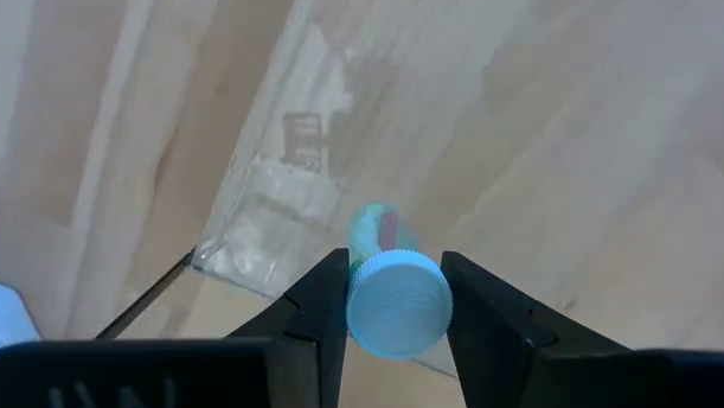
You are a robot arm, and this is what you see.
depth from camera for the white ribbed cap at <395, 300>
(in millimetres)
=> 92 mm.
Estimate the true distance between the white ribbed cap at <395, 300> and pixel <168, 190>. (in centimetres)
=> About 20.6 cm.
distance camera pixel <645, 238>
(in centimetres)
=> 25.2 cm, roughly.
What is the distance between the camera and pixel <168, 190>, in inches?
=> 9.7 in or so.
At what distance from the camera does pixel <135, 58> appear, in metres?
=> Somewhere near 0.223 m.
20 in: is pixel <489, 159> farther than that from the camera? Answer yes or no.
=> no
